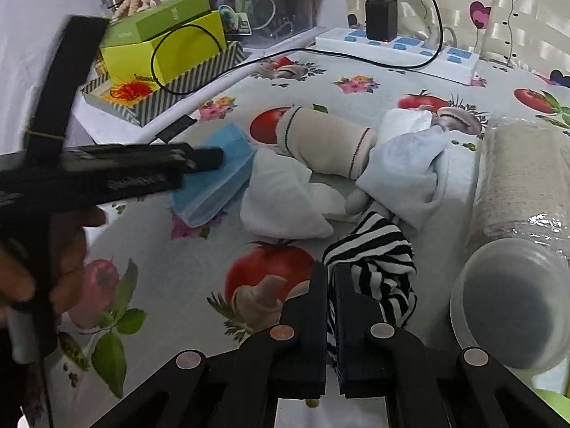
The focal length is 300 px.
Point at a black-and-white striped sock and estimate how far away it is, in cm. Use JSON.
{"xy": [377, 264], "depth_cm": 14.4}
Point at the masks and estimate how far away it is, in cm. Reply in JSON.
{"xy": [216, 175], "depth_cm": 22.9}
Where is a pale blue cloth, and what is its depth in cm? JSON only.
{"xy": [407, 170], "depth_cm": 17.5}
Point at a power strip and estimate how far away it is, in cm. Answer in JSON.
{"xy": [397, 48], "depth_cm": 39.4}
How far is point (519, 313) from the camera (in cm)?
10.5
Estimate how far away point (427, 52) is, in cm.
38.0
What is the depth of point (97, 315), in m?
0.174
